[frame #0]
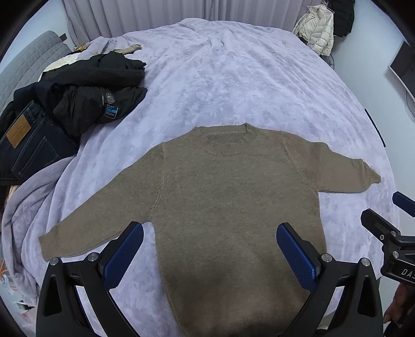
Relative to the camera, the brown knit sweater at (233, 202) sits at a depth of 35.0 cm.
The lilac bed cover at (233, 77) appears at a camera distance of 50.3 cm.
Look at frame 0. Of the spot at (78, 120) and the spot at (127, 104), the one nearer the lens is the spot at (78, 120).
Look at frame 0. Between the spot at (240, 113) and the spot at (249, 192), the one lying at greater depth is the spot at (240, 113).
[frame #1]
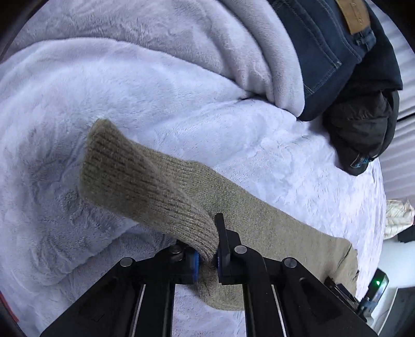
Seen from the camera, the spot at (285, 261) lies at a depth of 6.1 cm.
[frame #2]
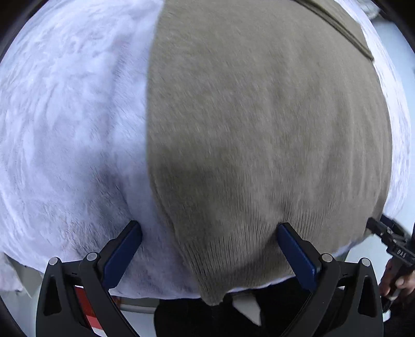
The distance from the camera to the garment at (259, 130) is 12.2 cm.
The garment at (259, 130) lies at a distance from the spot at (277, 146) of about 2.1 cm.
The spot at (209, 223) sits 12.2 cm from the camera.
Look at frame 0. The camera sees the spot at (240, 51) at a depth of 57.8 cm.
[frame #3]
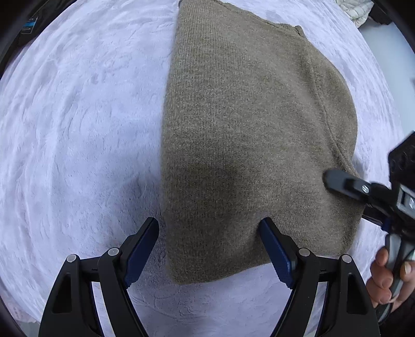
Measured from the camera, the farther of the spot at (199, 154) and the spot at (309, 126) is the spot at (309, 126).
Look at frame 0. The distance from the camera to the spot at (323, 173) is 36.8 cm.
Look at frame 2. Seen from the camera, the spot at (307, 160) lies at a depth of 13.0 cm.
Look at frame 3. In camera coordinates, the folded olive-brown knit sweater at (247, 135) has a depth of 12.4 cm.
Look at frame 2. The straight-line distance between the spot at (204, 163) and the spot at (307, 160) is 9.8 cm.
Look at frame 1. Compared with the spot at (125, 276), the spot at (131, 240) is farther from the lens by 5.7 cm.
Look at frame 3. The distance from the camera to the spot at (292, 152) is 13.4 cm.
